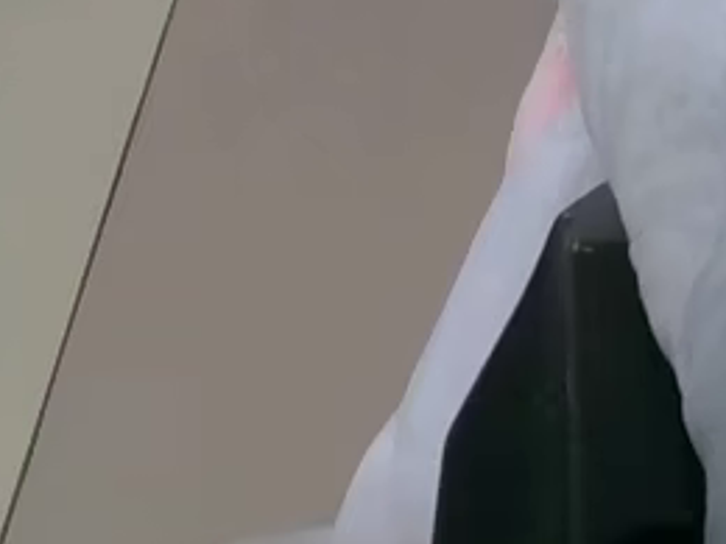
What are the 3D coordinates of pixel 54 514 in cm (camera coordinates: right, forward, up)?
(-7.5, 29.7, -6.0)

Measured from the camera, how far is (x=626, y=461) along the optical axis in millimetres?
60

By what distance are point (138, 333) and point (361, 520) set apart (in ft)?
0.358

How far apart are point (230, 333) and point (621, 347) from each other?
0.798ft

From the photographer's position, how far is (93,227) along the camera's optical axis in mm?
354

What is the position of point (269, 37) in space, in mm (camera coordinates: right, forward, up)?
(-30, 367, 78)

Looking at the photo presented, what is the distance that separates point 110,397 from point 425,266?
92 millimetres

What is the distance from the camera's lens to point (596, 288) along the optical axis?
0.222 feet

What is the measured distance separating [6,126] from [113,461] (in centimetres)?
15.6

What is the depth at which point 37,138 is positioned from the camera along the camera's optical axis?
39.2 cm

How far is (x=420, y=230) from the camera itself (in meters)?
0.291

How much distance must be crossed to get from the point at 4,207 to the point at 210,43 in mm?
85

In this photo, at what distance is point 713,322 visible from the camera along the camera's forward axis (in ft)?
0.205

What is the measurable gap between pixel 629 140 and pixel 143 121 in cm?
31.8

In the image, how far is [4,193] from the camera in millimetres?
382

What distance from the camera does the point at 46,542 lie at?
0.965 feet

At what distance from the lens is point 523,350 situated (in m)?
0.067

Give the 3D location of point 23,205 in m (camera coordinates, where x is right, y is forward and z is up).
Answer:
(-0.107, 0.376, 0.023)
